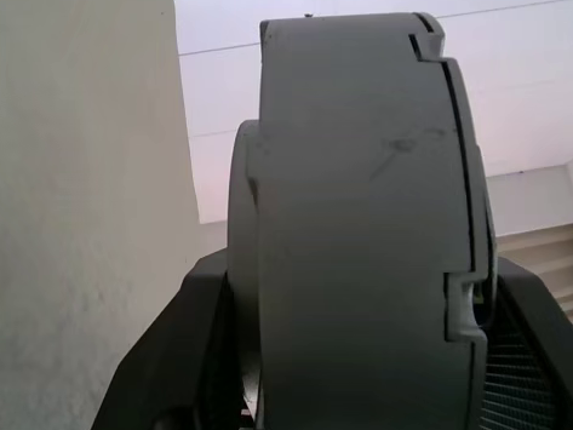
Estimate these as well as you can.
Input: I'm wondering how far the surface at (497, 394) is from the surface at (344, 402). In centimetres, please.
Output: approx. 2.6 cm
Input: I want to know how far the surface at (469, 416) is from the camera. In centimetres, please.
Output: approx. 6.7 cm
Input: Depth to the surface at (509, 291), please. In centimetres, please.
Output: approx. 7.3 cm
